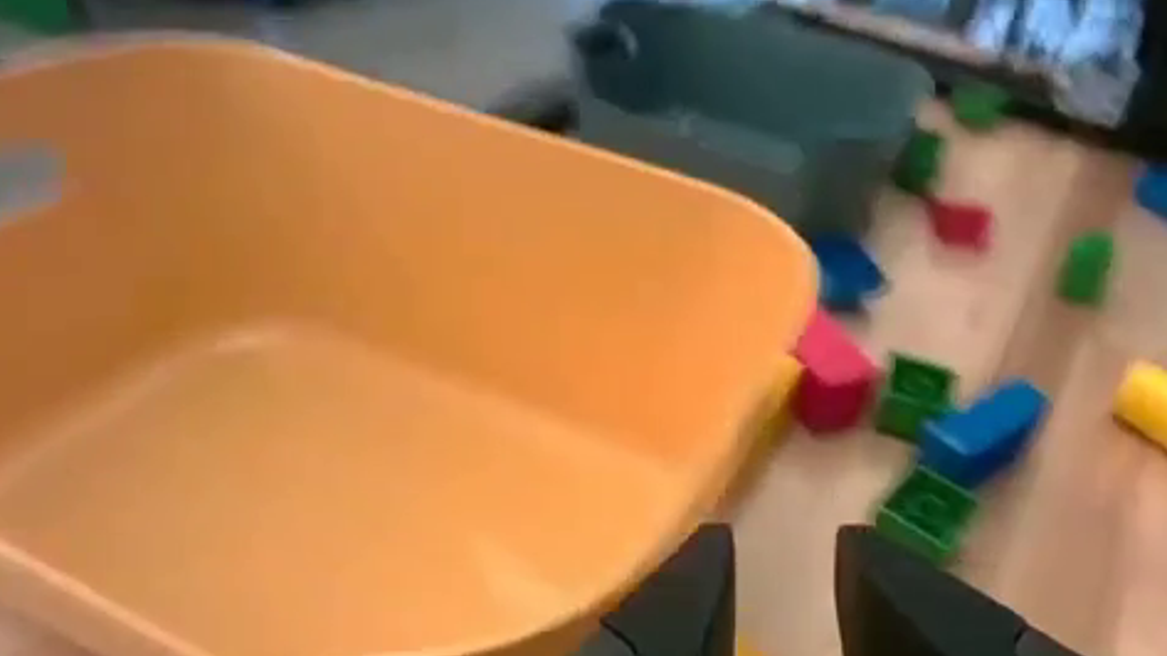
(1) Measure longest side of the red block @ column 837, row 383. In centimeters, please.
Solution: Best guess, 5.0 centimeters.
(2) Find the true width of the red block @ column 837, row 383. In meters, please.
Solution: It's about 0.032 meters across.
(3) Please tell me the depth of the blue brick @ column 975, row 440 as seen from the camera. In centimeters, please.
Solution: 32.1 centimeters, roughly.
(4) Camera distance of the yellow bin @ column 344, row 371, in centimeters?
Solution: The depth is 34.9 centimeters.
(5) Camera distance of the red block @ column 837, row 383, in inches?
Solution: Roughly 13.6 inches from the viewpoint.
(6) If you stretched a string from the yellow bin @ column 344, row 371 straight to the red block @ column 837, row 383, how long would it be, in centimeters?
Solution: ~21.5 centimeters
